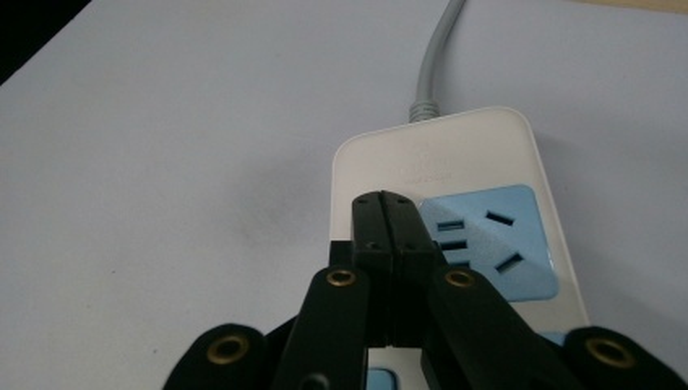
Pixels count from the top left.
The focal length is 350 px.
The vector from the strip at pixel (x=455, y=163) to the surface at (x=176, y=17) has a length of 29.7 centimeters.
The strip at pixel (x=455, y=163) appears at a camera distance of 11.6 centimeters.
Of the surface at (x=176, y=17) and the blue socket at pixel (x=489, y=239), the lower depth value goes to the blue socket at pixel (x=489, y=239).
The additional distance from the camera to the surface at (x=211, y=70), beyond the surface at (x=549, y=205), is 14.4 centimeters.
